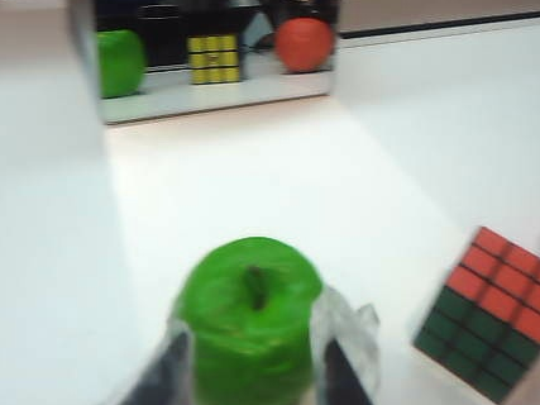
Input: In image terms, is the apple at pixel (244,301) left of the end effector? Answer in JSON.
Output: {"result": true}
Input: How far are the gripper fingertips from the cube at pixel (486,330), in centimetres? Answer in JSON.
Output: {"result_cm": 23.2}
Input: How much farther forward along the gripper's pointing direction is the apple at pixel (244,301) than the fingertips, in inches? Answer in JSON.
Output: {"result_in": 4.9}
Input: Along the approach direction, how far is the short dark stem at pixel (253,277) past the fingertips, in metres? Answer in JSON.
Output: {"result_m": 0.132}
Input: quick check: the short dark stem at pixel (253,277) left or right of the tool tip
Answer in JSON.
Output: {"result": "left"}
